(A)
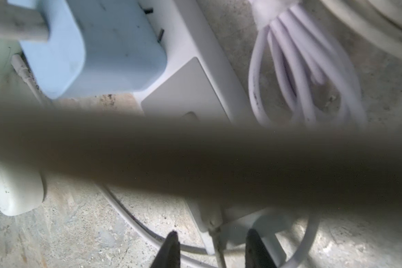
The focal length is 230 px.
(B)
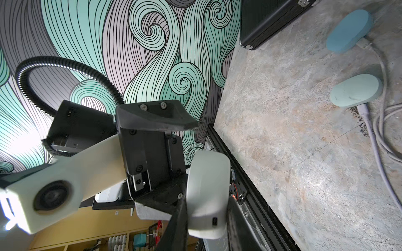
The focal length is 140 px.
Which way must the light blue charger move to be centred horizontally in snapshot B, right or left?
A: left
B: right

A

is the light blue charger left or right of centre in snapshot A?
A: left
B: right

A

